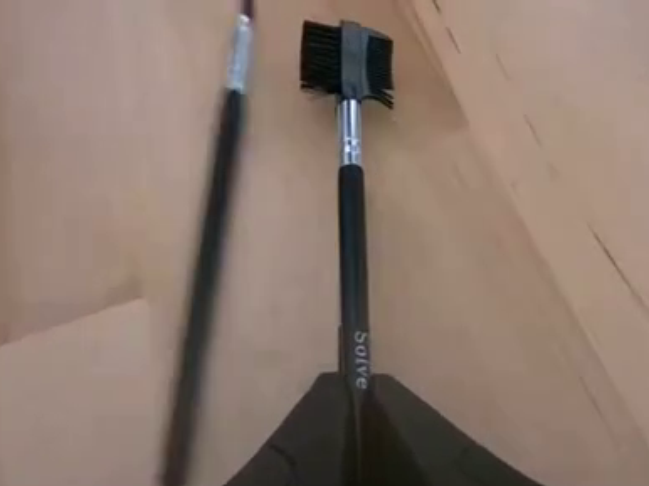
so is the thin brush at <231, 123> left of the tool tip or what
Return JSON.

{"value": true}

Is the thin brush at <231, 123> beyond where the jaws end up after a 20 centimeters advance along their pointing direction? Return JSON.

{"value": false}

